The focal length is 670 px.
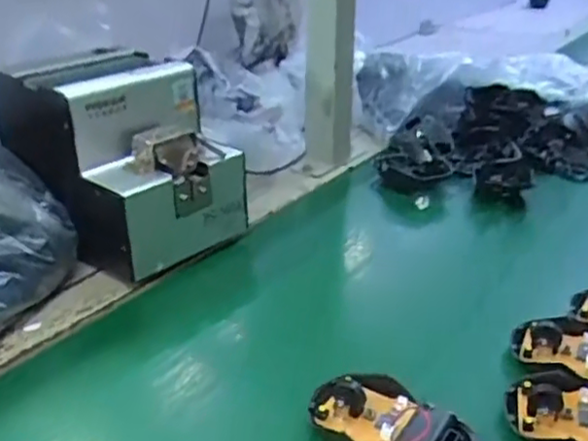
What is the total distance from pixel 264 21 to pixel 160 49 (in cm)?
15.2

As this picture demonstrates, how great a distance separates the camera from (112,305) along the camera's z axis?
505 mm

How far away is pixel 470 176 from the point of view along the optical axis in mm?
739

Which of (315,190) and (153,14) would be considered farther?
(153,14)

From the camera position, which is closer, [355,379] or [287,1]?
[355,379]

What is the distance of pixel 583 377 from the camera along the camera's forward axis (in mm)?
423

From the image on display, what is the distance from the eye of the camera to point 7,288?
0.461m

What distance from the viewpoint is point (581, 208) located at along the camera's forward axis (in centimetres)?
69.9

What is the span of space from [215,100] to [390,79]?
0.781 feet

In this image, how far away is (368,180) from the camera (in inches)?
29.33

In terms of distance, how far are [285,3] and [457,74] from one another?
10.94 inches

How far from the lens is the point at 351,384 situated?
15.55 inches

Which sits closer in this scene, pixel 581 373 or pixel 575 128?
pixel 581 373

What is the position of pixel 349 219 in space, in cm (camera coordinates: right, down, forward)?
(5.8, -0.2, 70.0)

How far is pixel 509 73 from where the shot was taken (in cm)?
92.1

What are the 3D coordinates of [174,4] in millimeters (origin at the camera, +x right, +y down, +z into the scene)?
(-158, -285, 887)

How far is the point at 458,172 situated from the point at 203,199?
308mm

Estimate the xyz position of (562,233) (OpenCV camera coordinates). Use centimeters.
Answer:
(27.6, 1.4, 68.7)

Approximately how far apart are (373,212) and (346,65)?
0.174 metres

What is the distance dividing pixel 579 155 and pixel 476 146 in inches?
4.79

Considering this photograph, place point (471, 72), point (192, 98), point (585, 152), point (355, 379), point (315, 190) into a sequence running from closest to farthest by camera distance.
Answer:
point (355, 379) < point (192, 98) < point (315, 190) < point (585, 152) < point (471, 72)

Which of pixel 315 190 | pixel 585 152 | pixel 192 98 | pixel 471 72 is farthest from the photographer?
pixel 471 72

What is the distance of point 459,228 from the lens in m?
0.643
